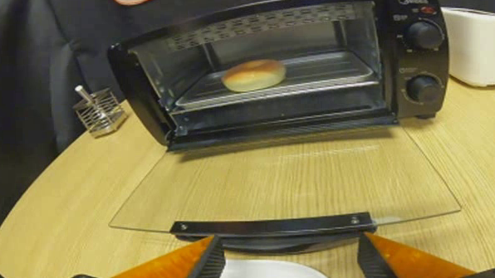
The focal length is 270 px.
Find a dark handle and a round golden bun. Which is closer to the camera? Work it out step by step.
Dark handle: pixel (272, 226), depth ≈ 19.2 cm
Round golden bun: pixel (253, 75), depth ≈ 29.4 cm
Comparison: 19.2 < 29.4
Answer: dark handle
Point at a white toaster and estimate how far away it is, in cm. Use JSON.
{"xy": [484, 45], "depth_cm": 29.1}
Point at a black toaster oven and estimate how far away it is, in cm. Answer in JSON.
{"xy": [414, 54], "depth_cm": 22.2}
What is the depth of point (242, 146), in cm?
31.7
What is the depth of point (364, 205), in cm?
21.1
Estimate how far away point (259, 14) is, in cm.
22.0
